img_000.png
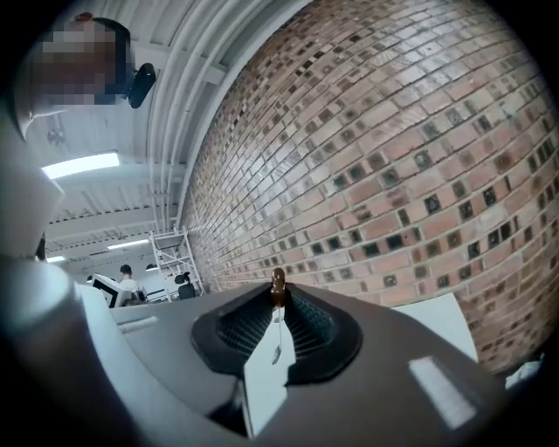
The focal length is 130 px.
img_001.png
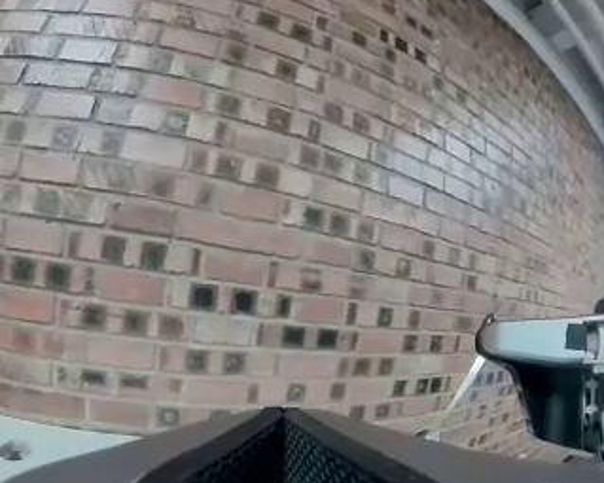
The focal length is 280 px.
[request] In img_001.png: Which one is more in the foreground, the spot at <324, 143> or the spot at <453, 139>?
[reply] the spot at <324, 143>
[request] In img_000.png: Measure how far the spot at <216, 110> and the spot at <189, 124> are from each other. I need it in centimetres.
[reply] 69.5 cm
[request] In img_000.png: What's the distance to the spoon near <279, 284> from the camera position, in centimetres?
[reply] 10.5 cm
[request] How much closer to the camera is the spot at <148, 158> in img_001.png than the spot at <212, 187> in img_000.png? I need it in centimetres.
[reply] 60.5 cm
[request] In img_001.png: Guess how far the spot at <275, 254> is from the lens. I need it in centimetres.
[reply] 53.9 cm
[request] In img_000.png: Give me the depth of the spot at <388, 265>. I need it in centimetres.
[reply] 33.4 cm
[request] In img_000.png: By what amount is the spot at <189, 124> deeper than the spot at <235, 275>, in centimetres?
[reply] 23.6 cm
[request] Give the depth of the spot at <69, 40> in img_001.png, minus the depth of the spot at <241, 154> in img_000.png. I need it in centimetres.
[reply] -33.4 cm
